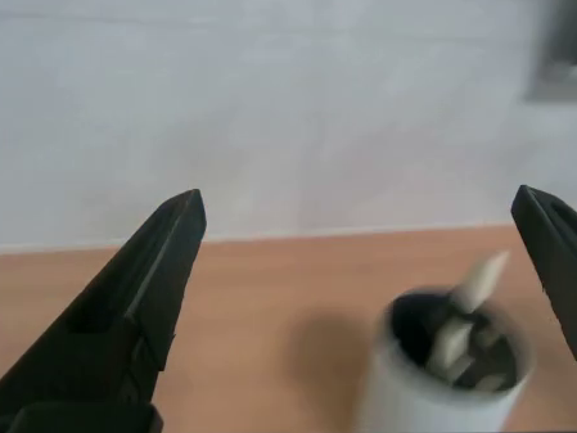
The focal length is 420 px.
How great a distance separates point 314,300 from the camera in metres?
0.70

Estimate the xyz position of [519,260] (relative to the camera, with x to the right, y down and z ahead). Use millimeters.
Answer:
(490, 92, 827)

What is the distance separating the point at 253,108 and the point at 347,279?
341 mm

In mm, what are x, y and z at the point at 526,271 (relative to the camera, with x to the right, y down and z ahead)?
(486, 113, 797)

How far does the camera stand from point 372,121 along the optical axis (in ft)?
2.48

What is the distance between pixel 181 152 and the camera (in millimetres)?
729

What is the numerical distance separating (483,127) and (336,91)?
32.9 centimetres

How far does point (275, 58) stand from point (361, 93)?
16.3 centimetres

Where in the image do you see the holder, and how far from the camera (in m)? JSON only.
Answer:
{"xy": [441, 377], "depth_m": 0.365}

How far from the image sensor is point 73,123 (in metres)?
0.68

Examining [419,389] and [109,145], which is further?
[109,145]

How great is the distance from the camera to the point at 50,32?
609mm

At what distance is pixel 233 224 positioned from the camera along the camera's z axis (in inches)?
32.45

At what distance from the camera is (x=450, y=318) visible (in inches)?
16.00

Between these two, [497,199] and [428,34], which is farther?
[497,199]

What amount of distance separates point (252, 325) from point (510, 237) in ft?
2.09

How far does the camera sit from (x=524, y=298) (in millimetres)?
732
